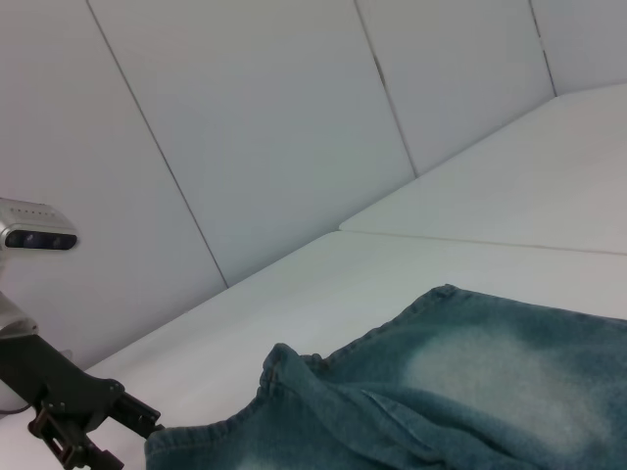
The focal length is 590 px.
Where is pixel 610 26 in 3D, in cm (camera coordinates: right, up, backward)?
(49.7, 35.7, -102.1)

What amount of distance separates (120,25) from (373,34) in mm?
403

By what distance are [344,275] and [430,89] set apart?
1.512 feet

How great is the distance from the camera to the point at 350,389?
0.446 meters

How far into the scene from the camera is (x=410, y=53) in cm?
102.4

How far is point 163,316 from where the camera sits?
88.0cm

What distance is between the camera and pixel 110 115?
82.4cm

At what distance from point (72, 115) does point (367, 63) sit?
47.0 cm

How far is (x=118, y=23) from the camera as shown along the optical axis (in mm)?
817

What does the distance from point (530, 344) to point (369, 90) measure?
2.124 ft

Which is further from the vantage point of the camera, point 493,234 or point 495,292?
point 493,234

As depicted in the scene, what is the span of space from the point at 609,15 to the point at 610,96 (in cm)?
13.5

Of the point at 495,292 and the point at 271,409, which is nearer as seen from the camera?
the point at 271,409

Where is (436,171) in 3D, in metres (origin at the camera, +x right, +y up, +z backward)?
(0.205, 0.113, -1.038)

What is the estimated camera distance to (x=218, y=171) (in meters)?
0.898

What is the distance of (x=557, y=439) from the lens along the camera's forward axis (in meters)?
0.348

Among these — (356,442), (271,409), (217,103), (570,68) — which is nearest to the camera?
(356,442)

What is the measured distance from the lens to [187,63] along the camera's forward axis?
86.3cm

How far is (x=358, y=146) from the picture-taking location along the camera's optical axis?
999 mm

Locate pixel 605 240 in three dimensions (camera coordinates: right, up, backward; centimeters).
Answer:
(27.0, -0.4, -56.5)

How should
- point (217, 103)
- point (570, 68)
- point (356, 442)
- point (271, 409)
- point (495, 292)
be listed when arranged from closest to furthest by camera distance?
point (356, 442) < point (271, 409) < point (495, 292) < point (217, 103) < point (570, 68)

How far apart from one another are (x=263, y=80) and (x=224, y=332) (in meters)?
0.402
